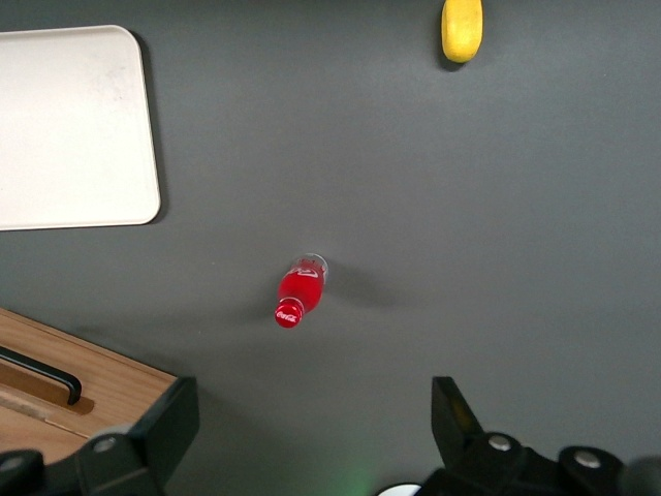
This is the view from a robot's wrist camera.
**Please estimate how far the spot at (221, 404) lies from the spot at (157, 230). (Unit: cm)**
Approximately 29.9 cm.

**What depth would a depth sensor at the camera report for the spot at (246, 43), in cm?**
Maybe 54.5 cm.

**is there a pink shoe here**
No.

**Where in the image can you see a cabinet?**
(72, 398)

